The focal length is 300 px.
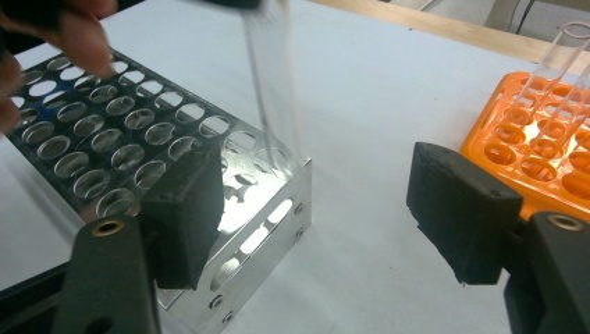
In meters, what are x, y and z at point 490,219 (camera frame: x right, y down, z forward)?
(0.048, 0.013, 0.074)

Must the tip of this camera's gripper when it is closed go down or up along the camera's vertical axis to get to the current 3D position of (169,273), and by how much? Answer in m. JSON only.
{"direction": "down", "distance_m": 0.018}

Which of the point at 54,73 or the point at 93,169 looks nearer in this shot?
the point at 93,169

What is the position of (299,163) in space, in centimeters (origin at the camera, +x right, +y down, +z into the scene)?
(0.3, -0.2, 16.7)

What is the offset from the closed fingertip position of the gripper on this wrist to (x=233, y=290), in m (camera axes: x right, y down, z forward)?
(-0.043, 0.060, 0.055)

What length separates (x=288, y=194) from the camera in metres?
0.17

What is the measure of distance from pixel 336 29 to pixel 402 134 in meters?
0.20

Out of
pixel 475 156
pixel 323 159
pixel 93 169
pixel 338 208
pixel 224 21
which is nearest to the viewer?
pixel 93 169

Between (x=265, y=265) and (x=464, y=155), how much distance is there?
149 mm

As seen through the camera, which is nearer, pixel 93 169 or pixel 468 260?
pixel 468 260

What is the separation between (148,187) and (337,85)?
0.758 ft

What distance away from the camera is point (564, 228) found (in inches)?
2.61

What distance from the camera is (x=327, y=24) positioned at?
414 mm

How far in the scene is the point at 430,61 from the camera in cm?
34.7

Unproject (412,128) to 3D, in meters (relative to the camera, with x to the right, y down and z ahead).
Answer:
(0.111, -0.037, 0.281)

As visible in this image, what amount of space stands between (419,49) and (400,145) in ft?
0.55

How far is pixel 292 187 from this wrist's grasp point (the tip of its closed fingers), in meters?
0.06

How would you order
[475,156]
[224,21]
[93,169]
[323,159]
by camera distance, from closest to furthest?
[93,169] → [475,156] → [323,159] → [224,21]

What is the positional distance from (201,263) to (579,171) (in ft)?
0.74

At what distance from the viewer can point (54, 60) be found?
24.8 cm

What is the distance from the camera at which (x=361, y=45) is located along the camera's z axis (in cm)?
37.7

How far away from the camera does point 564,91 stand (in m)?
0.23

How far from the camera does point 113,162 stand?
0.567ft

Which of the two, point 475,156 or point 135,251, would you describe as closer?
point 135,251

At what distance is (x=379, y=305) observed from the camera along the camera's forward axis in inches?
7.33

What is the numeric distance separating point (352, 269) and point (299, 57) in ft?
0.85

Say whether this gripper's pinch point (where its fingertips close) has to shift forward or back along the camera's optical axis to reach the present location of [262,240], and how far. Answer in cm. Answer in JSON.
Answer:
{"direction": "forward", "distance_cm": 5.9}
